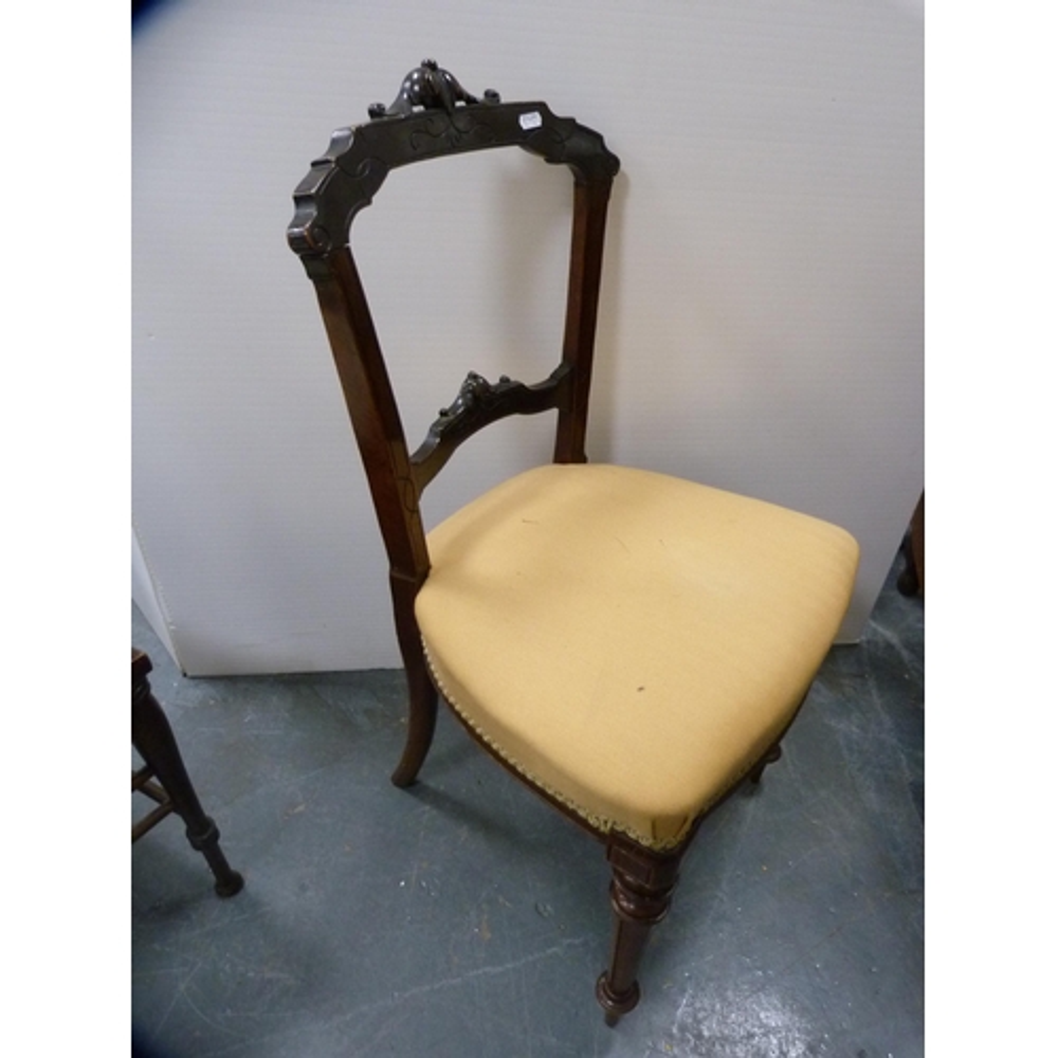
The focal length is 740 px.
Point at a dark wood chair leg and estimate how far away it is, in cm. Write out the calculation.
Location: (176, 777)
Endpoints: (134, 652), (229, 896)
Span in pixels = sqrt((229 - 134)^2 + (896 - 652)^2) = 262 px
Physical span: about 31.5 cm
Depth = focal length * physical span / span in pixels = 740 * 31.5 / 262 = 89.0 cm
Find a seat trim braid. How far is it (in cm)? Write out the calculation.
Location: (566, 800)
Endpoints: (430, 673), (692, 830)
Span in pixels = sqrt((692 - 430)^2 + (830 - 673)^2) = 305 px
Physical span: about 30.1 cm
Depth = focal length * physical span / span in pixels = 740 * 30.1 / 305 = 73.0 cm
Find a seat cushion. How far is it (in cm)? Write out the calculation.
Location: (631, 633)
Endpoints: (420, 625), (830, 642)
Span in pixels = sqrt((830 - 420)^2 + (642 - 625)^2) = 410 px
Physical span: about 43.2 cm
Depth = focal length * physical span / span in pixels = 740 * 43.2 / 410 = 78.0 cm
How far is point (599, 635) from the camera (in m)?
0.762
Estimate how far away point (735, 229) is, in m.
0.972
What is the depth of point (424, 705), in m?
1.076
